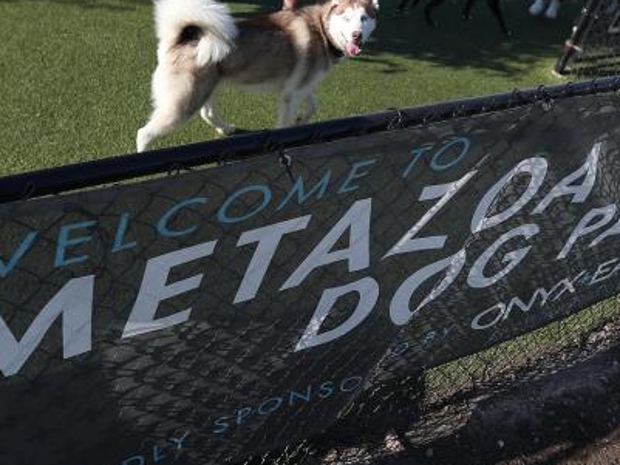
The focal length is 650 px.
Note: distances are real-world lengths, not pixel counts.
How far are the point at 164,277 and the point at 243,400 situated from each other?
28.0 inches

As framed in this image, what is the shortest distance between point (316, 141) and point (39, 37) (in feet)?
12.8

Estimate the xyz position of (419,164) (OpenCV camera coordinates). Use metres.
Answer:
(0.30, -0.19, 1.74)

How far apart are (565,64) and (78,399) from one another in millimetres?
5551

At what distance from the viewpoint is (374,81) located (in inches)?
203

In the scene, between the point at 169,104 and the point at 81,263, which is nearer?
the point at 81,263

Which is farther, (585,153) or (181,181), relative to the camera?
(585,153)

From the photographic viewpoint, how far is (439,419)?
9.41 feet

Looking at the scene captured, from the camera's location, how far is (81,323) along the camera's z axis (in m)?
1.47

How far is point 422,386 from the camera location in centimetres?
298

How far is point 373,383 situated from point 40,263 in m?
1.49

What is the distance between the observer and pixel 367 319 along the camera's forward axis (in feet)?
7.01

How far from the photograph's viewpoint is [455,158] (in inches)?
70.5

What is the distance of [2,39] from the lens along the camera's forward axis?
15.1 feet

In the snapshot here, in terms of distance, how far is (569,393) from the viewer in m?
3.09

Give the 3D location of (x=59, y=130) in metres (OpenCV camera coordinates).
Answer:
(-1.47, -0.62, 3.94)

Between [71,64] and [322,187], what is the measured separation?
3.52 meters

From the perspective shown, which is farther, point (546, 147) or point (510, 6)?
point (510, 6)

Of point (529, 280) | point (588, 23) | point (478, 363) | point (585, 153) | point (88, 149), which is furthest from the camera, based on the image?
point (588, 23)

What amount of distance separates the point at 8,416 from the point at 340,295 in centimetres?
90

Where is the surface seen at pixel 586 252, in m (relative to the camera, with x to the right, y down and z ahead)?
(1.18, 0.08, 2.66)

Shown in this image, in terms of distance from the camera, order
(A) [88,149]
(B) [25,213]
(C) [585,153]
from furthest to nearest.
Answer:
(A) [88,149]
(C) [585,153]
(B) [25,213]

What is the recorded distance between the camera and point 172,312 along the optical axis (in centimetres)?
160
